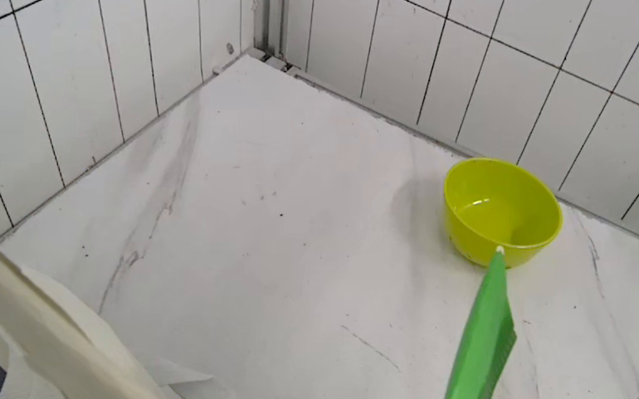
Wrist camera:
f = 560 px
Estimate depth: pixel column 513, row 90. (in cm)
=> The range from the camera to pixel column 513, row 90 is 64.4 cm.
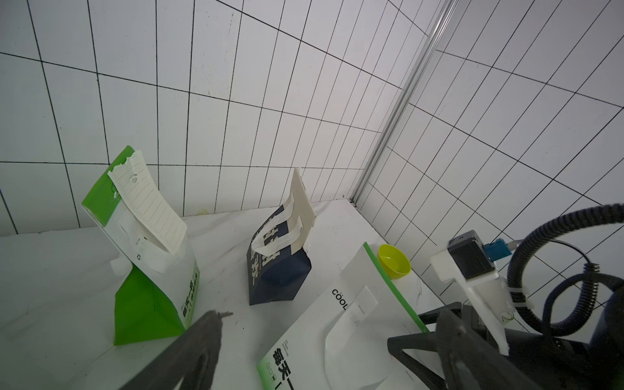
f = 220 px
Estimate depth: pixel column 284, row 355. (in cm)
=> The range from the camera to pixel column 284, row 355 is 33.7 cm.
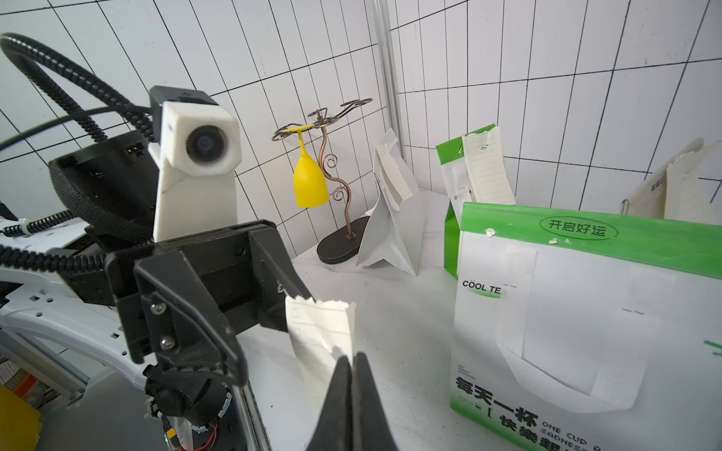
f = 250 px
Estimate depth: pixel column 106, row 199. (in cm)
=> The range from the camera to pixel column 106, row 199 is 18.4 cm.
